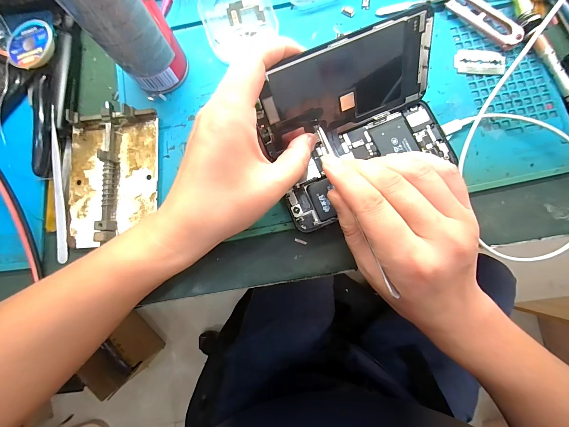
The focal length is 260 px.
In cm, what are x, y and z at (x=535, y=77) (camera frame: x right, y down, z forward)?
(21.8, -11.7, 21.9)

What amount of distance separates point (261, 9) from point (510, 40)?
0.220 m

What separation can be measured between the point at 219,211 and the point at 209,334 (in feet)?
2.891

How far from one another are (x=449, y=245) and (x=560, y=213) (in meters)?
0.143

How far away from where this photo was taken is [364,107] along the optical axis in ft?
0.675

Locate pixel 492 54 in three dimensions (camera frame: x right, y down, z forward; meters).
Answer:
(0.182, -0.138, 0.221)

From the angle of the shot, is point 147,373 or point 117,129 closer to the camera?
point 117,129

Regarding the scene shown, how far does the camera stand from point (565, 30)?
0.732ft

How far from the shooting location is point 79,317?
16.8cm

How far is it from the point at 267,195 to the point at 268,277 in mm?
77

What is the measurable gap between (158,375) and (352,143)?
1102 mm

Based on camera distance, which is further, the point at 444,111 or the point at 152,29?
the point at 444,111

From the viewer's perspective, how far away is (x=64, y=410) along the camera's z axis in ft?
3.039

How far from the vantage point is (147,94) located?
0.240 m

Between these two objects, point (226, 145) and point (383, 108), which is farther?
point (383, 108)

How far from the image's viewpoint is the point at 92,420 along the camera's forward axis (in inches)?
35.79

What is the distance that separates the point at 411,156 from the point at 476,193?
8.3 centimetres

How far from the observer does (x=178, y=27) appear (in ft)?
0.820

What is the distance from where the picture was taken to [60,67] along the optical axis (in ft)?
0.773

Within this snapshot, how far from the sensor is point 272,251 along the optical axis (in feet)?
0.707

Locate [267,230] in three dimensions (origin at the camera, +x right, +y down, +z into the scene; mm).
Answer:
(-14, 14, 215)

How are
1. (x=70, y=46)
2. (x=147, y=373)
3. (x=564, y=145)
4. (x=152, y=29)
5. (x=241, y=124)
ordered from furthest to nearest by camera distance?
(x=147, y=373) → (x=70, y=46) → (x=564, y=145) → (x=152, y=29) → (x=241, y=124)

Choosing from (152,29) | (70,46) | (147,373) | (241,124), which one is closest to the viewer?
(241,124)
